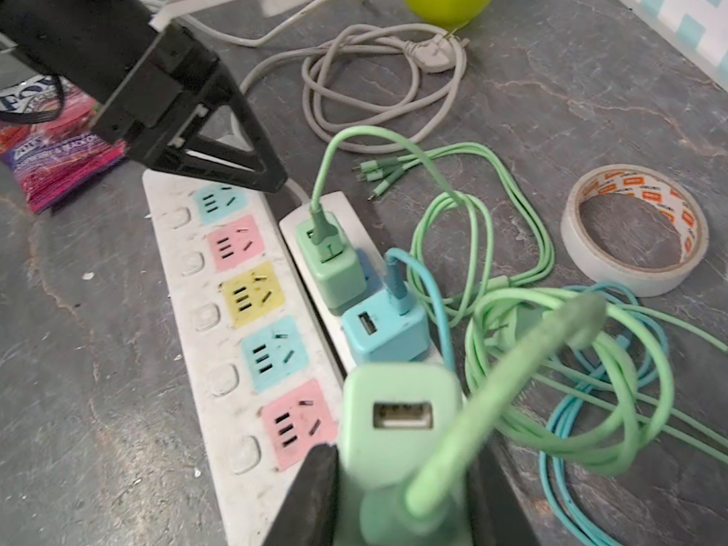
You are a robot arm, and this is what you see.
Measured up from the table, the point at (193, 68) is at 14.1 cm.
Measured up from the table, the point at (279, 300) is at 2.9 cm.
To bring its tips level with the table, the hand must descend 17.8 cm.
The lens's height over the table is 28.5 cm.
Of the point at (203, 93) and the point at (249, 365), the point at (203, 93) is higher.
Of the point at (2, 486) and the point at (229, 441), the point at (229, 441) is higher.
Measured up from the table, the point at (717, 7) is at 2.3 cm.
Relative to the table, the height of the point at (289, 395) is 3.0 cm.
